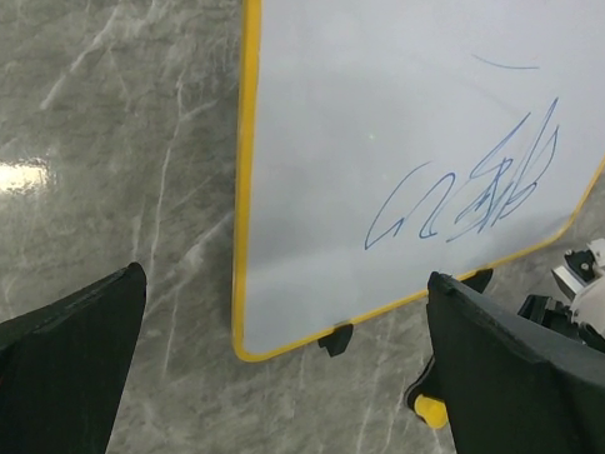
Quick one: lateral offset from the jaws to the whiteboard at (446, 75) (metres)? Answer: 0.079 m to the right, roughly.
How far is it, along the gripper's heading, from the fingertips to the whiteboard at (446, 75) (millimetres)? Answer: The whiteboard at (446, 75) is 142 mm ahead.
